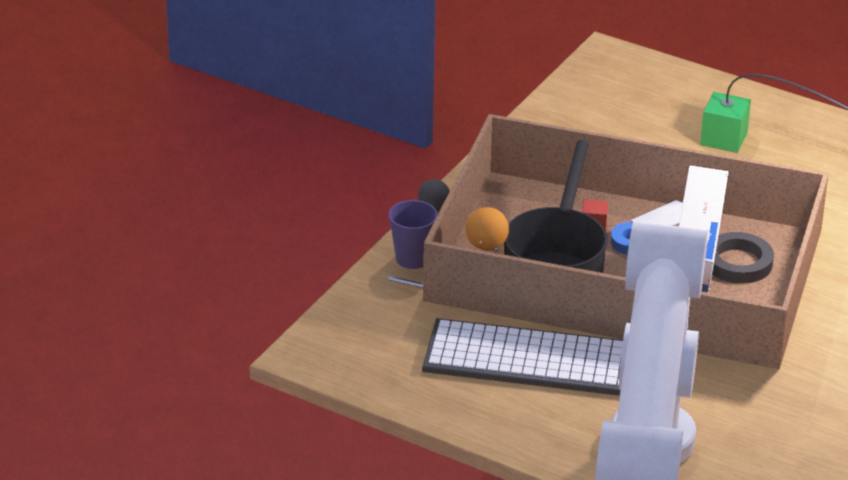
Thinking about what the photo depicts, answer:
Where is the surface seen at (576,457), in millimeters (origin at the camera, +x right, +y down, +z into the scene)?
(235, 336, 4080)

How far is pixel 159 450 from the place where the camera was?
5287 mm

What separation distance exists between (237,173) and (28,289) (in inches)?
24.27

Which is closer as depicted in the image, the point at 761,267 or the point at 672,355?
the point at 672,355

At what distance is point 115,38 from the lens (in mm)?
6534

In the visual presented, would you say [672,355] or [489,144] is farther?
[489,144]

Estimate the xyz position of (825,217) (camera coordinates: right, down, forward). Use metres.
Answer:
(0.699, -0.039, 4.601)

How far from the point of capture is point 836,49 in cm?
653.4

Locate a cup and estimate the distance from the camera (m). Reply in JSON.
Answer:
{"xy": [411, 231], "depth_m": 4.405}

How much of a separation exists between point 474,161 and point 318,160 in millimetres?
1603

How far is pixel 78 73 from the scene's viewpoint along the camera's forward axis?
6403mm

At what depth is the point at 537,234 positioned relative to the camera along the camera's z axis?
4.471m

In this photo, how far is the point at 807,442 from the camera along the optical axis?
4.116 m

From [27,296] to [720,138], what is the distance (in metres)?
1.700

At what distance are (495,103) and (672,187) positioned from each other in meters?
1.755

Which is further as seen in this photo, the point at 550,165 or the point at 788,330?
the point at 550,165

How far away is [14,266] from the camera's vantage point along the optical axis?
18.942 feet

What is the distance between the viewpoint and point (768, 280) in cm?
444.7
